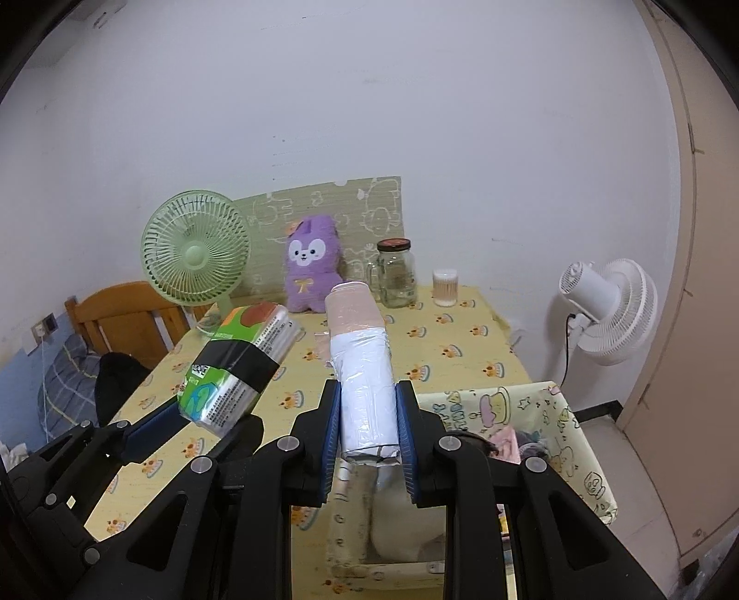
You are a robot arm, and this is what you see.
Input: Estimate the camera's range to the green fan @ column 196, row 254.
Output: Approximately 42.0 cm.
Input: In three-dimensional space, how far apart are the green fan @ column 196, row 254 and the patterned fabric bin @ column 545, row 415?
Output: Approximately 54.6 cm.
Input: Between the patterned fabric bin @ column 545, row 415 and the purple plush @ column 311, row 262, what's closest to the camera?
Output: The patterned fabric bin.
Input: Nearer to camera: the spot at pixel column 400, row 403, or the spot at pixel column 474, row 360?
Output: The spot at pixel column 400, row 403.
